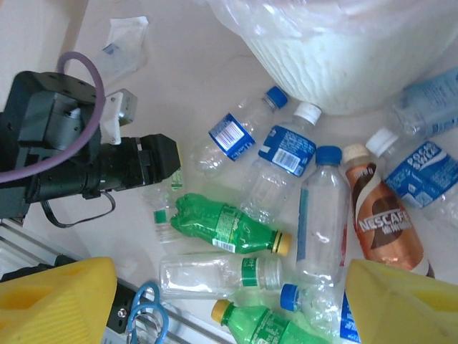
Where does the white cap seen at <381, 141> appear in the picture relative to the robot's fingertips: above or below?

Above.

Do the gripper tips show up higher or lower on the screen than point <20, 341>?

Higher.

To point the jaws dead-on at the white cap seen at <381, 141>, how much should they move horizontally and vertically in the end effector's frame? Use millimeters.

Right: 170 mm / down: 39 mm.

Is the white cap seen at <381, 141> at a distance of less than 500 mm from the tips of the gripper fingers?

Yes.

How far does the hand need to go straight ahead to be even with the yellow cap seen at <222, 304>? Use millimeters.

179 mm.

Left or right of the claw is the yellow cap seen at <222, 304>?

Left.

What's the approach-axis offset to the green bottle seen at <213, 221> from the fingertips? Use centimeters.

22.8 cm.

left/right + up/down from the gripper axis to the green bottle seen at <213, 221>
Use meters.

Left: 0.022 m / down: 0.149 m.

